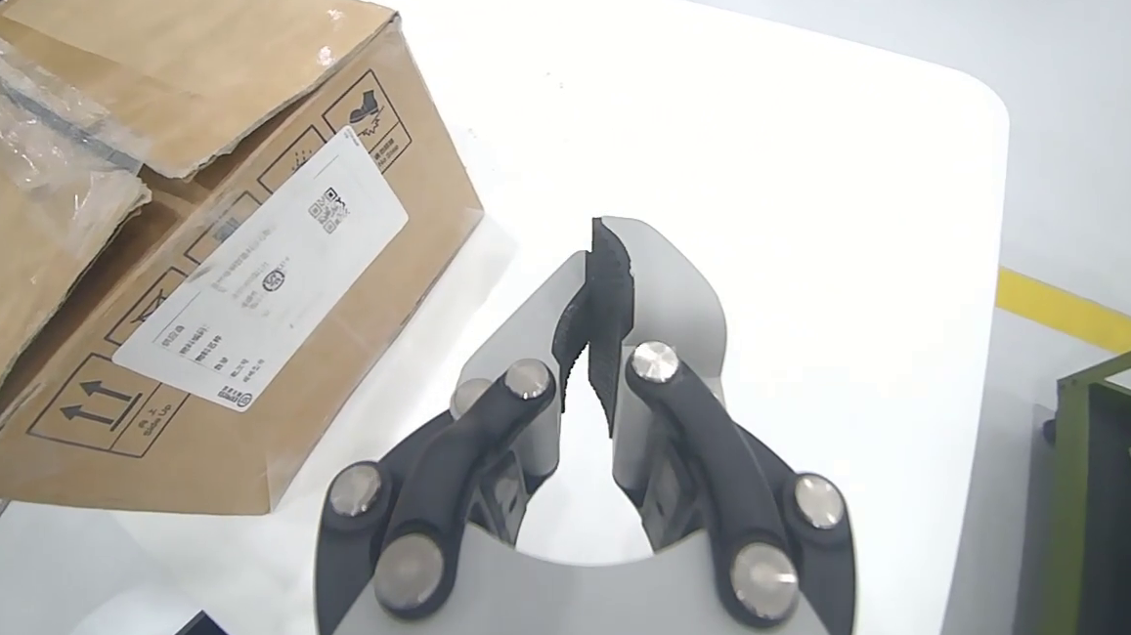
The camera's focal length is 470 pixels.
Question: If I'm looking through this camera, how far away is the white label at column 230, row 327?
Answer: 20.2 cm

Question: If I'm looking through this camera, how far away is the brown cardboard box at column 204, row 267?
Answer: 18.1 cm

